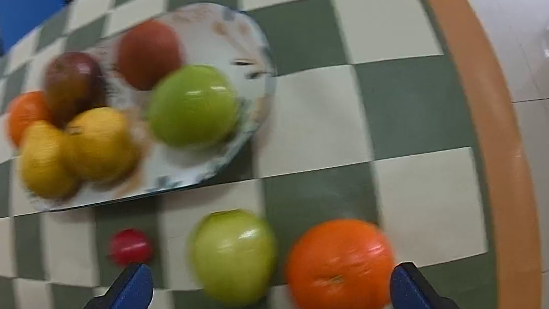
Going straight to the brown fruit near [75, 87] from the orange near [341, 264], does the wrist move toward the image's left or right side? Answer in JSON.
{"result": "left"}
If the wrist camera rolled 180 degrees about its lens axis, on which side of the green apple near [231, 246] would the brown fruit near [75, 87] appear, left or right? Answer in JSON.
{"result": "right"}
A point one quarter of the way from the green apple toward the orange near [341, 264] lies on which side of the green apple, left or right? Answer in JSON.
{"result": "right"}
